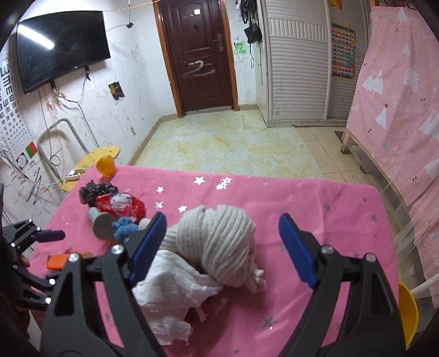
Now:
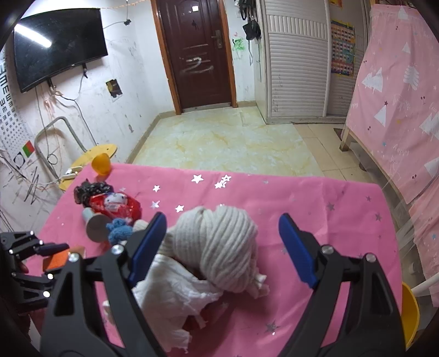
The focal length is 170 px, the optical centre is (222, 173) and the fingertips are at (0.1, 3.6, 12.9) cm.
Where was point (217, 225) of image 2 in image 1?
[217, 222]
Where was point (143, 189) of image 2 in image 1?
[147, 190]
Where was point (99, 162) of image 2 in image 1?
[104, 164]
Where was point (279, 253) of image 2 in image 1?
[277, 251]
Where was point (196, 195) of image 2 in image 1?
[198, 195]
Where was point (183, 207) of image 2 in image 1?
[186, 207]
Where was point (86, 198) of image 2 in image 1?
[92, 198]
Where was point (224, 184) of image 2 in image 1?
[225, 186]
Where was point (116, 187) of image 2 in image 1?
[121, 188]
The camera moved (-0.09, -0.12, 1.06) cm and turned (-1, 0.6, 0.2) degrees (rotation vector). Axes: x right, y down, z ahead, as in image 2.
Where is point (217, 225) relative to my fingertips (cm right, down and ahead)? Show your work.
Match in image 1: (217, 222)
Lens distortion: small
With the camera's turn undone = (217, 222) rotated by (1, -0.6, -0.2) degrees = (215, 219)
Parallax in y = 219 - 225 = -6 px, too small to triangulate
Depth by eye ≈ 10.7 cm
Right of the camera ≈ -0.4 cm
Down from the camera ≈ 3.4 cm
Offset = (right, down, depth) - fingertips = (-0.4, 3.4, 10.7) - (0.1, 3.6, 12.9) = (-0.5, -0.2, -2.2) cm
Would the fingertips close on that exact spot? yes
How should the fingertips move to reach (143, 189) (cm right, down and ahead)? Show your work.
Match in image 1: (147, 190)
Lens distortion: small
With the camera's turn undone = (147, 190) rotated by (1, -0.6, -0.2) degrees = (145, 187)
Parallax in x = 145 - 143 = 2 px, too small to triangulate
Depth by eye ≈ 22.8 cm
Right of the camera ≈ -11.5 cm
Down from the camera ≈ 2.4 cm
Offset = (right, down, depth) - fingertips = (-11.5, 2.4, 22.8) - (0.1, 3.6, 12.9) = (-11.6, -1.2, 9.9) cm
Would the fingertips close on that exact spot? no
